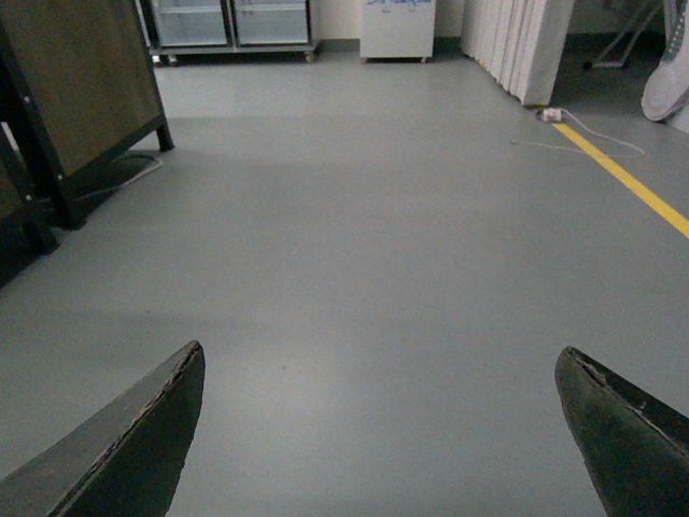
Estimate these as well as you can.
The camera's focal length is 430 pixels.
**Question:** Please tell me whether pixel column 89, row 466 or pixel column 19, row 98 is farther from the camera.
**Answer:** pixel column 19, row 98

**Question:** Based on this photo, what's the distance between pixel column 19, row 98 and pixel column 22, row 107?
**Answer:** 0.8 in

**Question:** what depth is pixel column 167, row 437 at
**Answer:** 3.2 in

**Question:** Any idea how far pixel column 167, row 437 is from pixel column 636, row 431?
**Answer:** 3.4 in

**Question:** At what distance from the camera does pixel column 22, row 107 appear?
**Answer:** 40.8 in

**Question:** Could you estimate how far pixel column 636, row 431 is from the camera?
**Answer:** 2.9 in

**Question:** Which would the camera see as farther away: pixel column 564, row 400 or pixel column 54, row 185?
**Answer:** pixel column 54, row 185

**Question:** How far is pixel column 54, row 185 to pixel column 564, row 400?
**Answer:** 53.7 in

